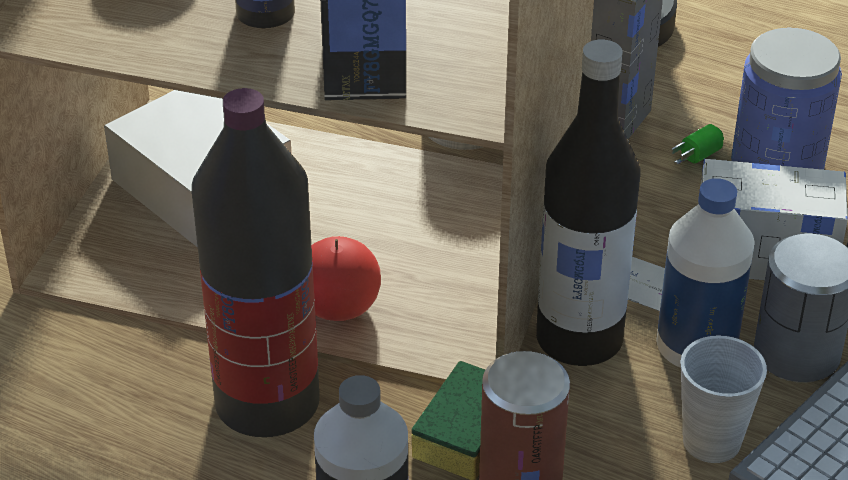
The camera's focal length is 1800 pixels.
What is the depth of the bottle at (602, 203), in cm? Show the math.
True size ≈ 7.4 cm
Opposite edges: (544, 198), (636, 207)
Size in pixels = √((636 - 544)² + (207 - 198)²) = 92 px
Depth = focal length · true size / size in pixels = 1800 · 7.4 / 92 = 144.8 cm
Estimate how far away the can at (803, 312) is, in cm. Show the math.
True size ≈ 12.6 cm
Opposite edges: (792, 381), (817, 234)
Size in pixels = √((817 - 792)² + (381 - 234)²) = 149 px
Depth = focal length · true size / size in pixels = 1800 · 12.6 / 149 = 152.2 cm
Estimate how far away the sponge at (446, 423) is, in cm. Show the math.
True size ≈ 8.2 cm
Opposite edges: (444, 469), (449, 374)
Size in pixels = √((449 - 444)² + (469 - 374)²) = 95 px
Depth = focal length · true size / size in pixels = 1800 · 8.2 / 95 = 155.4 cm
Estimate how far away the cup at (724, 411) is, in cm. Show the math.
True size ≈ 10.2 cm
Opposite edges: (724, 336), (724, 461)
Size in pixels = 461 - 336 = 125 px
Depth = focal length · true size / size in pixels = 1800 · 10.2 / 125 = 146.9 cm
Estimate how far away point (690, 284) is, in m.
1.472
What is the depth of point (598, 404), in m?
1.503
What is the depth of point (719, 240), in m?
1.450
